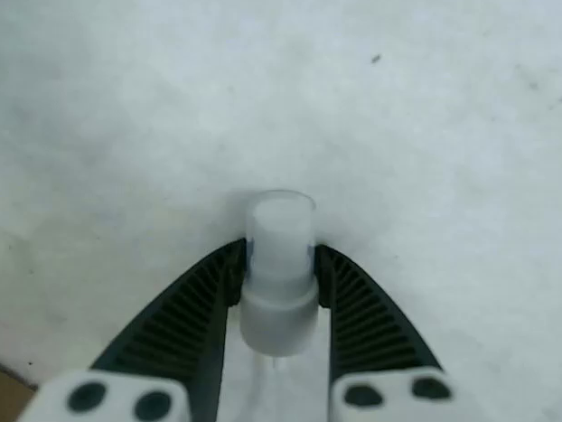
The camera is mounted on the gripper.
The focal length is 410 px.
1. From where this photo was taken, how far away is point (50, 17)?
4.0 in
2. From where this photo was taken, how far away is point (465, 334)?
6.3 in
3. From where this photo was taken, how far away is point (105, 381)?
3.0 in
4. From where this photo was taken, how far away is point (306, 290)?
5.1 in
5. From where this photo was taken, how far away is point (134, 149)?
4.8 in
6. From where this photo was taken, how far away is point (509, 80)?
4.2 in
